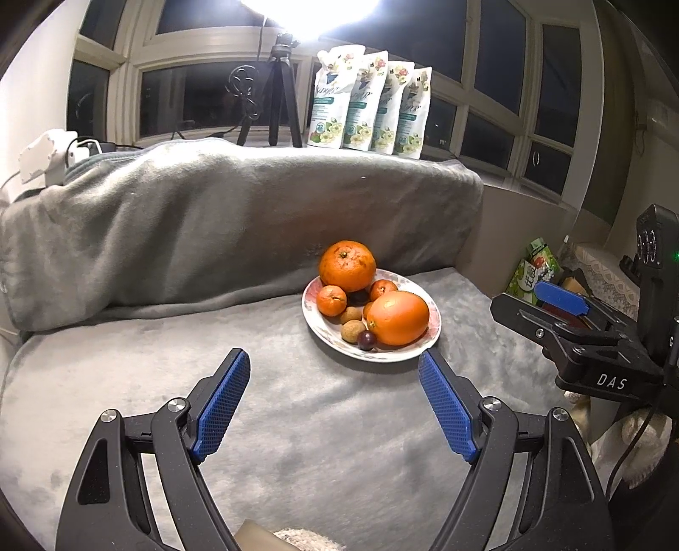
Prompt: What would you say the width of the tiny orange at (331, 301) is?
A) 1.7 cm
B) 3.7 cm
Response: B

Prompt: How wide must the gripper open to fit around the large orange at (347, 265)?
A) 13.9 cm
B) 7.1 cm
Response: B

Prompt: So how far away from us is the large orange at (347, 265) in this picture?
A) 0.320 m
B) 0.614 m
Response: A

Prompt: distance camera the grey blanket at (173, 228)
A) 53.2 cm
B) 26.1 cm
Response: B

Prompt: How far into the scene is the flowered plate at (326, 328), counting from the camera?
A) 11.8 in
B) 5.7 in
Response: A

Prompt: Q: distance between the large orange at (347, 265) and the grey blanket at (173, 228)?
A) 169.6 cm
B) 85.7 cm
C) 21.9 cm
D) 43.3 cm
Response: C

